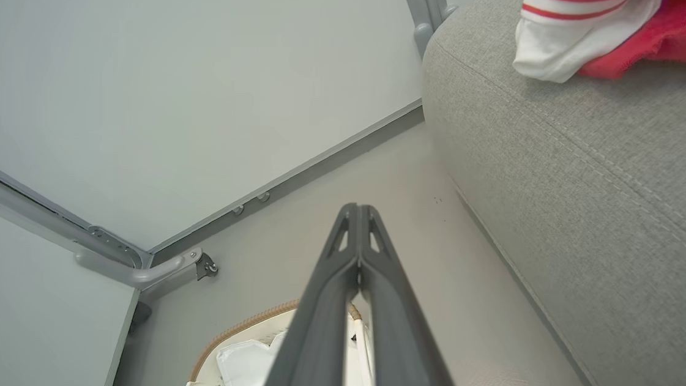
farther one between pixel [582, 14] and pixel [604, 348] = pixel [604, 348]
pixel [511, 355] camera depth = 406 millimetres
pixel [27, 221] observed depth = 637 millimetres
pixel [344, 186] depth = 786 millimetres
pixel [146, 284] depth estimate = 794 millimetres
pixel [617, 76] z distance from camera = 169 millimetres
